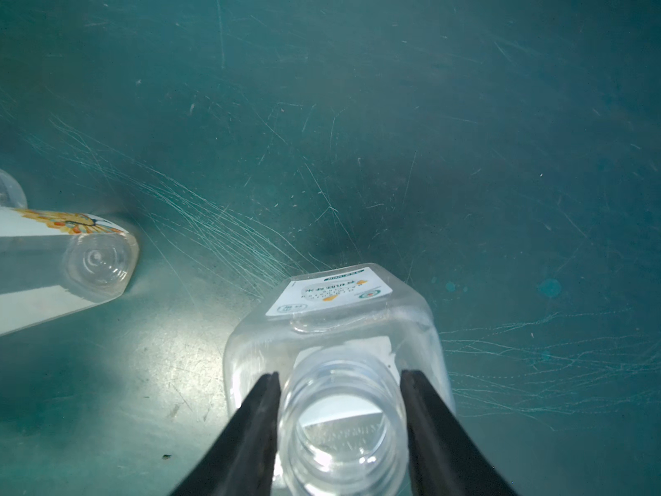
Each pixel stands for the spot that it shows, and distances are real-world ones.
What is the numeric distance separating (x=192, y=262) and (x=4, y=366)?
17.4 centimetres

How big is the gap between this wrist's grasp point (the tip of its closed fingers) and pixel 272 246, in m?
0.157

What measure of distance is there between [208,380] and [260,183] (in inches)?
6.37

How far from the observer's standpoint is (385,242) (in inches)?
9.44

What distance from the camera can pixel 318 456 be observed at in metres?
0.085

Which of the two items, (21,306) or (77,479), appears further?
(77,479)

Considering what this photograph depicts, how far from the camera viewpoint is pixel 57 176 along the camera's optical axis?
23.4 cm

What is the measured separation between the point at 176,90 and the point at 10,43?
0.145 metres

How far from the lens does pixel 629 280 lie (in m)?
0.243

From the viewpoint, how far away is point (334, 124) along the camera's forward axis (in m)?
0.236

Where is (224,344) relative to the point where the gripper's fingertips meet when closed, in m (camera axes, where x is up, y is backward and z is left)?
(-0.030, -0.143, 0.091)

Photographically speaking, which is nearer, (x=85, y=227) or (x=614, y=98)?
(x=85, y=227)

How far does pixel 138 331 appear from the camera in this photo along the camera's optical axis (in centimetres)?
24.0

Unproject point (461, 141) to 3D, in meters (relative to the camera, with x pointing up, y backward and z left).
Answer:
(0.087, -0.238, -0.115)

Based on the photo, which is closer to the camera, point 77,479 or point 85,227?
point 85,227

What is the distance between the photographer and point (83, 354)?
240 mm

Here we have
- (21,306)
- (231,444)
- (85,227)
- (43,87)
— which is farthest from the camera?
(43,87)

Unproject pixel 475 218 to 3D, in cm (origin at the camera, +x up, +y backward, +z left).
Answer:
(2.5, -24.0, -12.7)

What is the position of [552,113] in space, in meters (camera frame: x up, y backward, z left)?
(0.112, -0.239, -0.198)

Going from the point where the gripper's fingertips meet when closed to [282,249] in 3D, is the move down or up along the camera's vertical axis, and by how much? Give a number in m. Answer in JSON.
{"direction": "up", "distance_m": 0.045}

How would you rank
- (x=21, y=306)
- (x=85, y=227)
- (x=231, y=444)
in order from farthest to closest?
(x=85, y=227)
(x=21, y=306)
(x=231, y=444)

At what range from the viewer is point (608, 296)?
0.799ft

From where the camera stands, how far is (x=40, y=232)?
16.3 centimetres

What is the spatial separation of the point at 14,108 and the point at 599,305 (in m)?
0.528

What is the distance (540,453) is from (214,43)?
0.433m

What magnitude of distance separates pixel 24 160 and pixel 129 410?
0.706ft

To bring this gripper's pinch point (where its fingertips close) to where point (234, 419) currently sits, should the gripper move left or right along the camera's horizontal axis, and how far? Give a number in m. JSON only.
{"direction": "left", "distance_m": 0.026}
